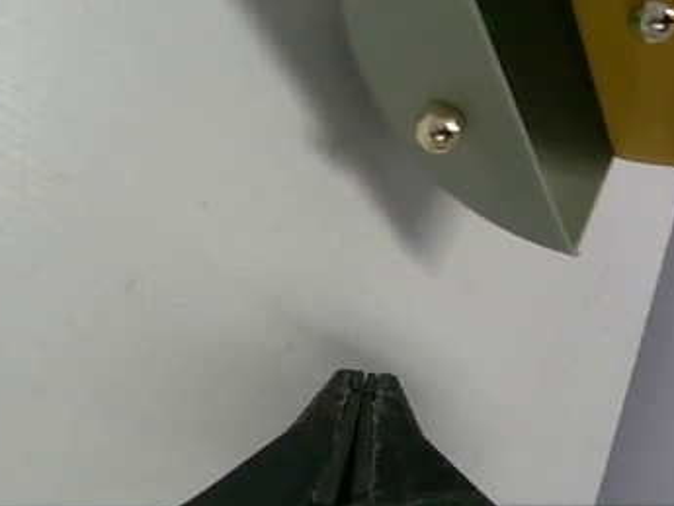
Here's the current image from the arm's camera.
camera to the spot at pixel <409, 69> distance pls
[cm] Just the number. 33.4
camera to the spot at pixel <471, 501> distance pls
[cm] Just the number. 8.4
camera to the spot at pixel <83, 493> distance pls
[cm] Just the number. 29.8
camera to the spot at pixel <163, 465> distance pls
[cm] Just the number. 32.7
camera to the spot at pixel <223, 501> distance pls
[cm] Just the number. 8.3
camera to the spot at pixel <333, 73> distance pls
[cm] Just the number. 37.7
